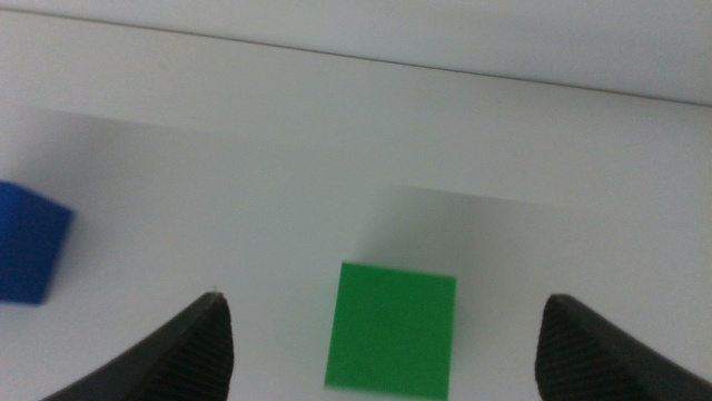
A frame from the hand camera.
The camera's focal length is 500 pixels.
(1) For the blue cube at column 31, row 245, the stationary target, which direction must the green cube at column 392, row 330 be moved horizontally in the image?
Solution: Left
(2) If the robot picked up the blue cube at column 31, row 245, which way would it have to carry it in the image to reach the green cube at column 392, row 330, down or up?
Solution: Down
